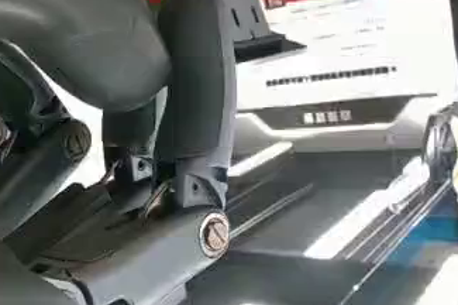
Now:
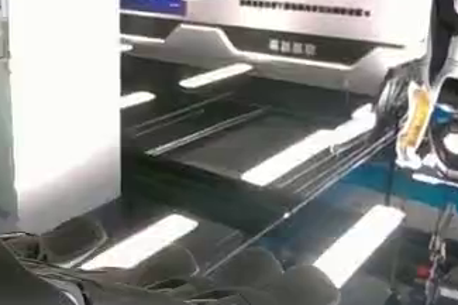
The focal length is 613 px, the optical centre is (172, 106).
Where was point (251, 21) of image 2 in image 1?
[281, 100]
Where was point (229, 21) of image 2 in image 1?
[259, 104]
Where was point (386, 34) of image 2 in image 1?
[417, 85]
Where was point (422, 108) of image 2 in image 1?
out of view
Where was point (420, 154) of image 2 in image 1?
out of view
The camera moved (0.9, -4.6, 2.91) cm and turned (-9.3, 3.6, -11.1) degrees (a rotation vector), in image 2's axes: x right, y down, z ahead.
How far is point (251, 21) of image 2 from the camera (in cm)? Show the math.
Same point in image 1: (281, 100)
Lens distortion: small
Without the rotation = (281, 100) rotated by (9.3, -3.6, 11.1) degrees = (252, 18)
Disparity in y = 18 - 21 = -3 px, too small to triangulate
Depth by eye ~ 844.0 cm
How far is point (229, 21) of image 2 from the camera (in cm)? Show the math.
Same point in image 1: (259, 104)
Lens distortion: small
Without the rotation = (259, 104) rotated by (9.3, -3.6, 11.1) degrees = (229, 18)
Disparity in y = 18 - 21 = -3 px, too small to triangulate
Depth by eye ~ 866.1 cm
